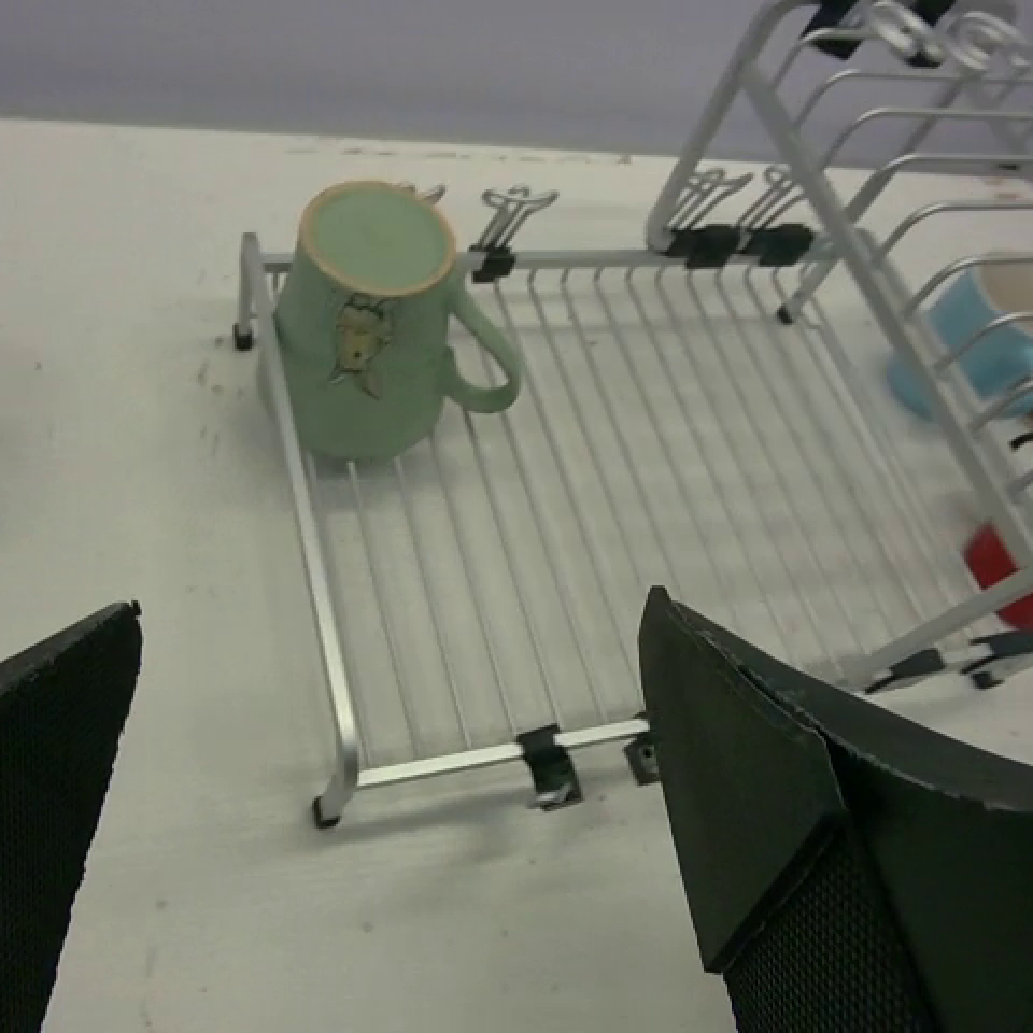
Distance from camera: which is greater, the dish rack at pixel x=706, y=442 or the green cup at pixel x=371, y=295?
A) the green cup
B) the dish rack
B
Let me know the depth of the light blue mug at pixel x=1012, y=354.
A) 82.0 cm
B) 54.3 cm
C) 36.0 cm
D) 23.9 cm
B
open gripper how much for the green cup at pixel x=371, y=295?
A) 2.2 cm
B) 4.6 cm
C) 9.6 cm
C
